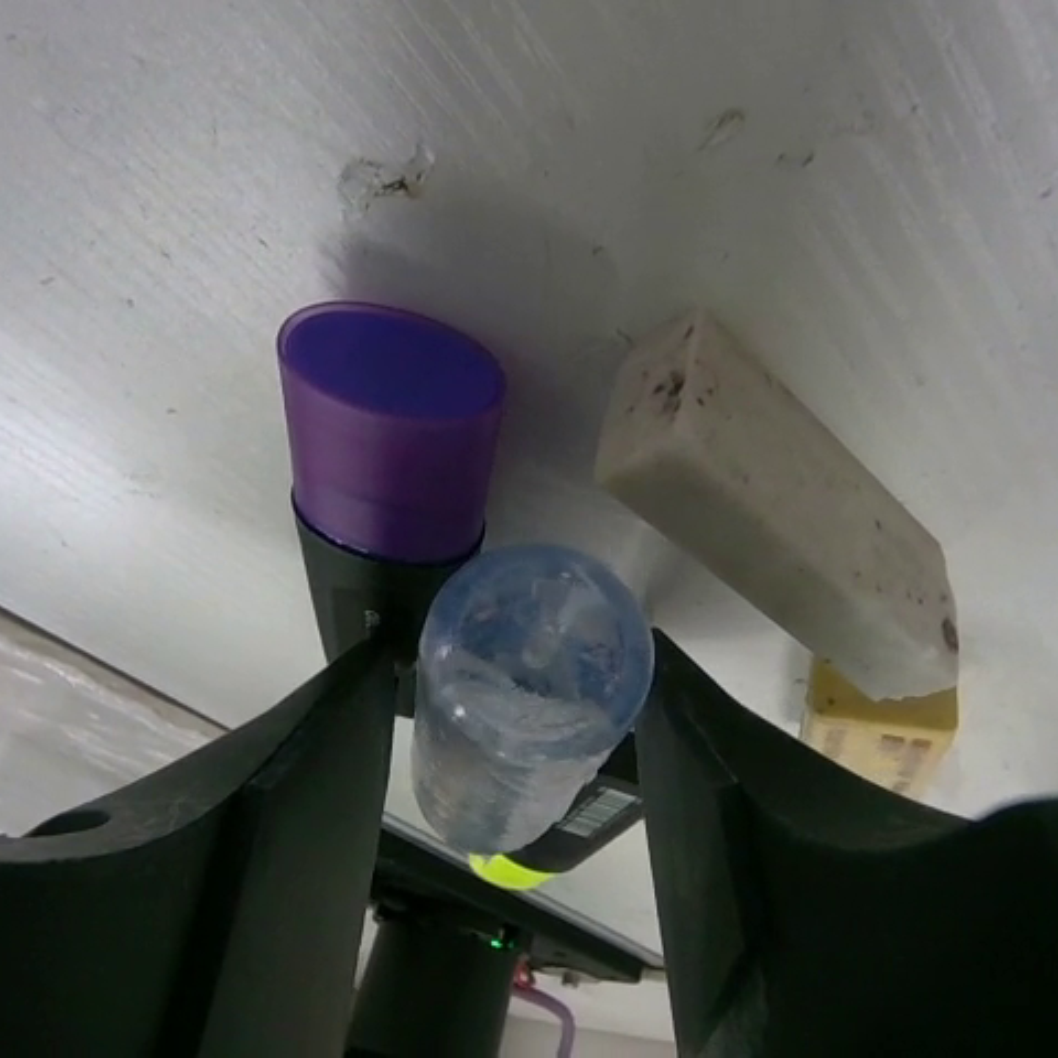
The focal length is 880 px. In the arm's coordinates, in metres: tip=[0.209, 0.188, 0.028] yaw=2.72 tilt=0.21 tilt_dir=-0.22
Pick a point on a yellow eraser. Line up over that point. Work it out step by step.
Yellow eraser: at (889, 743)
Where the gripper would land: (513, 647)
Offset right in the image ~ 0.062 m
Offset up in the image ~ -0.002 m
Image right, in the arm's axes = (cos(yaw), sin(yaw)) = (cos(2.72), sin(2.72)) = (-0.912, 0.409)
Image up, in the arm's axes = (-sin(yaw), cos(yaw)) = (-0.409, -0.912)
Move = offset right * image right + offset up * image up = 0.062 * (-0.912, 0.409) + (-0.002) * (-0.409, -0.912) = (-0.056, 0.027) m
Target = tip + move = (0.209, 0.188) + (-0.056, 0.027) = (0.153, 0.215) m
Distance to move = sqrt((-0.056)**2 + 0.027**2) = 0.062 m
Lined up to begin with (within 0.02 m)? 0.062 >= 0.02, so no
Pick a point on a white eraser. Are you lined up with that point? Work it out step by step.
White eraser: at (713, 452)
Where the gripper would land: (513, 647)
Offset right in the image ~ 0.025 m
Offset up in the image ~ 0.067 m
Image right, in the arm's axes = (cos(yaw), sin(yaw)) = (cos(2.72), sin(2.72)) = (-0.912, 0.409)
Image up, in the arm's axes = (-sin(yaw), cos(yaw)) = (-0.409, -0.912)
Move = offset right * image right + offset up * image up = 0.025 * (-0.912, 0.409) + 0.067 * (-0.409, -0.912) = (-0.050, -0.051) m
Target = tip + move = (0.209, 0.188) + (-0.050, -0.051) = (0.159, 0.137) m
Distance to move = sqrt((-0.050)**2 + (-0.051)**2) = 0.071 m
Lined up (within 0.02 m)? 0.071 >= 0.02, so no
